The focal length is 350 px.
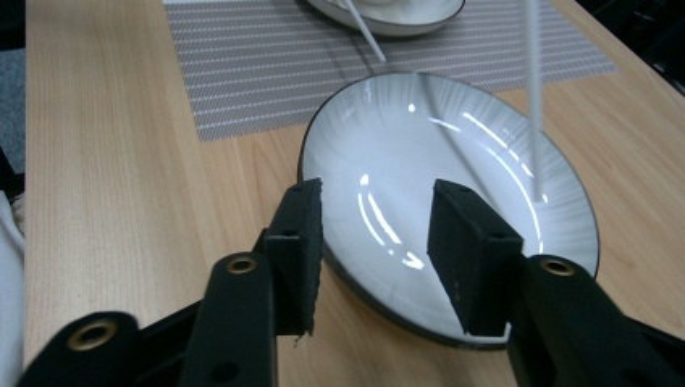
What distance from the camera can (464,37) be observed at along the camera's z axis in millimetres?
360

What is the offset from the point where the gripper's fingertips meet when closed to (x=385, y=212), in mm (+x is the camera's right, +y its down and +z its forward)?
(18, 5, 103)

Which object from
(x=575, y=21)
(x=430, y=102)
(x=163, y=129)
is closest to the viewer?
(x=163, y=129)

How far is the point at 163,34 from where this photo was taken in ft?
0.890

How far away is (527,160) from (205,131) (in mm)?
220

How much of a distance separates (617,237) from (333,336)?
0.227 metres

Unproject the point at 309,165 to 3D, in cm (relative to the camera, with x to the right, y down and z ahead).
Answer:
(-1.8, -1.5, 19.2)

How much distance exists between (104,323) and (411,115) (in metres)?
0.228

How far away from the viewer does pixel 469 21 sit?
0.379 meters

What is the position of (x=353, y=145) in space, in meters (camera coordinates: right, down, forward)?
(0.007, -0.030, 0.227)

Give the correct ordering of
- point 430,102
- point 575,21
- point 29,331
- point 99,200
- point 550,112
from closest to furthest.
point 29,331
point 99,200
point 430,102
point 550,112
point 575,21

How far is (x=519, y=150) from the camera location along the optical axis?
0.246m

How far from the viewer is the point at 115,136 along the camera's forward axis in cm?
21.6

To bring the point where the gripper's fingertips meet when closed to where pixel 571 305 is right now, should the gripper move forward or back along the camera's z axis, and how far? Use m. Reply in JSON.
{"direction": "back", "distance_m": 0.057}

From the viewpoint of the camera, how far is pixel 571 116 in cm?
32.6

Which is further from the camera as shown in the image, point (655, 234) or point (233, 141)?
point (655, 234)

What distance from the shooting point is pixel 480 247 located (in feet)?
0.229

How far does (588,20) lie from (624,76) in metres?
0.109

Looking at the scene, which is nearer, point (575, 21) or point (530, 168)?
point (530, 168)

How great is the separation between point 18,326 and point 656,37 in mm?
1717

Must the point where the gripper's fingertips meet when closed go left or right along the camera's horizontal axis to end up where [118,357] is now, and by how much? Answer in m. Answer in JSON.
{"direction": "left", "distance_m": 0.042}

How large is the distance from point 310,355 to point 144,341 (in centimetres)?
12.6

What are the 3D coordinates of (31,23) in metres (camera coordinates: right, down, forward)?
(-0.222, -0.121, 0.250)

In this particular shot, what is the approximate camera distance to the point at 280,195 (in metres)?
0.218

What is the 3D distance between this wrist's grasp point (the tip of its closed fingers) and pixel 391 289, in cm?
8.4

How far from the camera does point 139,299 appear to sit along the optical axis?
172 millimetres
